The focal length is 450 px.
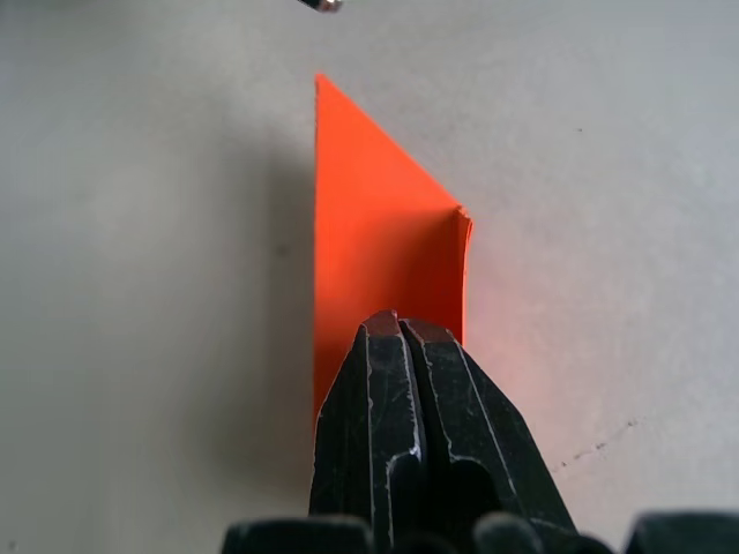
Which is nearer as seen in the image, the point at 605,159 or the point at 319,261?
the point at 319,261

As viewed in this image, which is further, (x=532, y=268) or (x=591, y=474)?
(x=532, y=268)

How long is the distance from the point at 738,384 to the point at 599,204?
73 millimetres

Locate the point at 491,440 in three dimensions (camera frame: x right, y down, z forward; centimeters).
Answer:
(1.6, 2.2, 6.1)

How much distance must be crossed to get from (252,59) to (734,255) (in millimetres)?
216

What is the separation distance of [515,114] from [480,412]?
0.16m

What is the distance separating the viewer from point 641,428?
13.3cm

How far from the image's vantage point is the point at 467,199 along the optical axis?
17.1 cm

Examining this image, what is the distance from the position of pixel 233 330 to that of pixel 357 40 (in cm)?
15.1

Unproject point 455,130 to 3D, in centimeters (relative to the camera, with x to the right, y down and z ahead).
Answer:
(3.6, -5.9, 18.7)

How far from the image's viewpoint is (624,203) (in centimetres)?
16.9

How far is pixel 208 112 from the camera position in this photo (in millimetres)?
201

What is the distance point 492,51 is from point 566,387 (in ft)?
0.51

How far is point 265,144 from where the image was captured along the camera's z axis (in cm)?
19.0

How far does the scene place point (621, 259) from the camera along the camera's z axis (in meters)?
0.16

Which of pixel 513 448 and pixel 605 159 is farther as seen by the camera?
pixel 605 159

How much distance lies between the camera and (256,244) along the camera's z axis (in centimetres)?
16.8

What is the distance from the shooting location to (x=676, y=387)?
0.14m

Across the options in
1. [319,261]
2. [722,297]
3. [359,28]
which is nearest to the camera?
[319,261]

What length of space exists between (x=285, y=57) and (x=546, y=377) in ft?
0.59

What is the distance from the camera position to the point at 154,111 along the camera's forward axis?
203 mm

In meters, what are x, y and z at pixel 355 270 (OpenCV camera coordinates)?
(-0.004, -0.001, 0.124)

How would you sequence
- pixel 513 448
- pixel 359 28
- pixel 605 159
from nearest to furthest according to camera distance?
1. pixel 513 448
2. pixel 605 159
3. pixel 359 28
